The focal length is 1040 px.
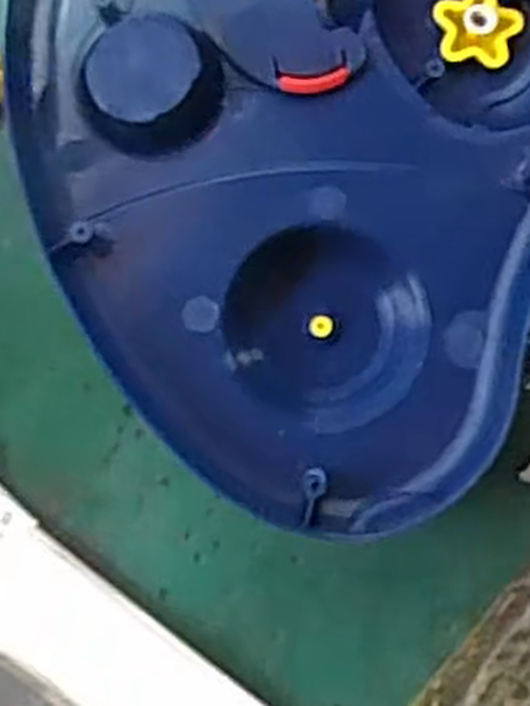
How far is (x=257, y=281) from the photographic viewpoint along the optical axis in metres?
0.327

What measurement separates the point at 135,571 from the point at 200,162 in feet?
0.410

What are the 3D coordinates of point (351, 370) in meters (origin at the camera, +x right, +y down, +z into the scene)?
(0.025, 0.004, 0.309)

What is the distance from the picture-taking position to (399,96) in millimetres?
301

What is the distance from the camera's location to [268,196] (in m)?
0.297

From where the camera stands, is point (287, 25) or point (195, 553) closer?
point (287, 25)

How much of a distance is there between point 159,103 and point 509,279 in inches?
4.38

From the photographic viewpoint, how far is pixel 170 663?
31.6cm

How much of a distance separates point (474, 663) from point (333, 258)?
0.412 ft

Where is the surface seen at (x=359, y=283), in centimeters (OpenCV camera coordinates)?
(2.8, -2.1, 30.7)

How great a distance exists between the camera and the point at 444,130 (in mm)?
301

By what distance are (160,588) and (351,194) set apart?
132 mm

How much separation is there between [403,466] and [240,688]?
0.080 m

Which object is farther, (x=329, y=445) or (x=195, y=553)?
(x=195, y=553)

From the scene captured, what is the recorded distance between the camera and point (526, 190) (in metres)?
0.298

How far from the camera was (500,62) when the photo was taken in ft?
1.016

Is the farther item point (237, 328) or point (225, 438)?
point (237, 328)

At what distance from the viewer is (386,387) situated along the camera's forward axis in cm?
29.5

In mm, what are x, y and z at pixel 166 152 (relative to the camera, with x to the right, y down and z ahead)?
(-29, -59, 303)

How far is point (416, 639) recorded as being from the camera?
0.326m

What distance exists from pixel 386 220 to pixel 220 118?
0.058 m
